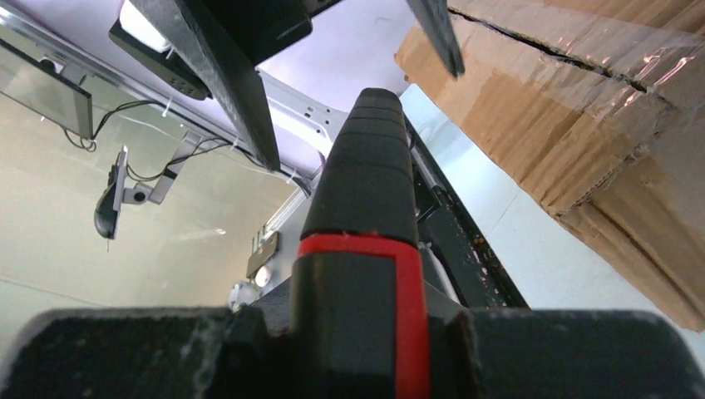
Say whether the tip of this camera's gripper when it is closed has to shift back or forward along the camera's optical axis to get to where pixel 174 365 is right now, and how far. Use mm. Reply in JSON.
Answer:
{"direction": "back", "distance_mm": 110}

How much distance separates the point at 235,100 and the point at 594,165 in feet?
0.559

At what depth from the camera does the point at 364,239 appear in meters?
0.061

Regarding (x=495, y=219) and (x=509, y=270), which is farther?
(x=495, y=219)

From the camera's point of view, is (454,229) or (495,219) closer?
(495,219)

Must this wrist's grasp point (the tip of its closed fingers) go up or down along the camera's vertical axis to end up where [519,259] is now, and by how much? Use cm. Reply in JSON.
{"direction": "down", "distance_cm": 5.0}

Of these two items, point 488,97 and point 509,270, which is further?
point 509,270

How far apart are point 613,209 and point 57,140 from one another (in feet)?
3.235

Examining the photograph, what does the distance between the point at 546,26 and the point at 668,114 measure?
98 mm

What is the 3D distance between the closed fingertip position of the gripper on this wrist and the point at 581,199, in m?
0.122

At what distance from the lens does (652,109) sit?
0.521 feet

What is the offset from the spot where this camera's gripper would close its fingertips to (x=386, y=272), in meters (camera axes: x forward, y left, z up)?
(-0.092, -0.006, 0.006)

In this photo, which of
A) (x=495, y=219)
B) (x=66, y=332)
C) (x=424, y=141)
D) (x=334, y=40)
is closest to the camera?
(x=66, y=332)

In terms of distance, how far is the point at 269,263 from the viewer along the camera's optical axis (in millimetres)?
921

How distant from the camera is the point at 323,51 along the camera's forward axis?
2.524ft

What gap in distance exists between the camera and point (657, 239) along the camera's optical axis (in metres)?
0.197

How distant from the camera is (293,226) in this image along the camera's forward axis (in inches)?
35.38

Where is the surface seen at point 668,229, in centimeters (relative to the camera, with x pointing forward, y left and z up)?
(19.3, -17.0, -1.6)

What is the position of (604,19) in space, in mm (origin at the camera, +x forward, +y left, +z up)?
(190, -134, 97)

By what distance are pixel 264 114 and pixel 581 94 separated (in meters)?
0.162

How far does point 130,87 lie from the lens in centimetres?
71.4

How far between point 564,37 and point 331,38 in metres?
0.626

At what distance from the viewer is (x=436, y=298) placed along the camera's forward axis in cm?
8.4

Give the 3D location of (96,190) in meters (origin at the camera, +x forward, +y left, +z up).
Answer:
(0.838, 0.615, 0.022)

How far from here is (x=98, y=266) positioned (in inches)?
37.30

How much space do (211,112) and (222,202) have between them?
0.827ft

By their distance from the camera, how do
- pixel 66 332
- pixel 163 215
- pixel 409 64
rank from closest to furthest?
pixel 66 332 → pixel 409 64 → pixel 163 215
